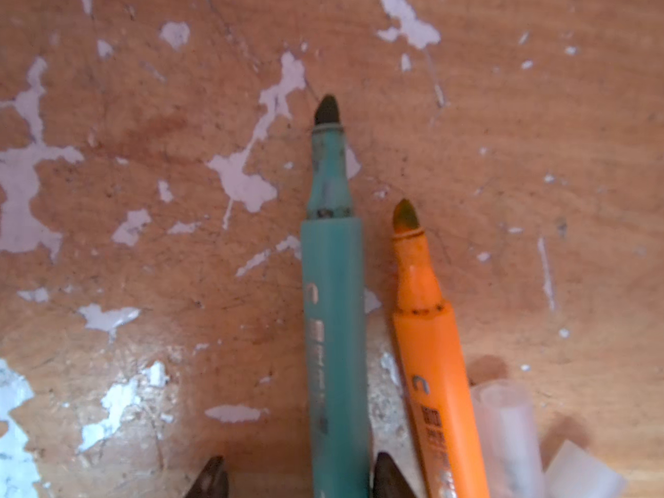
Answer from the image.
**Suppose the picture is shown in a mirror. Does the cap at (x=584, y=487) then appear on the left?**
yes

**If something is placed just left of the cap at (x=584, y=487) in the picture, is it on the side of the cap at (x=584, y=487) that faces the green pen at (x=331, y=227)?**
yes

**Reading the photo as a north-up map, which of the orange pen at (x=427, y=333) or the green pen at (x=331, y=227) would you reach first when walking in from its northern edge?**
the green pen

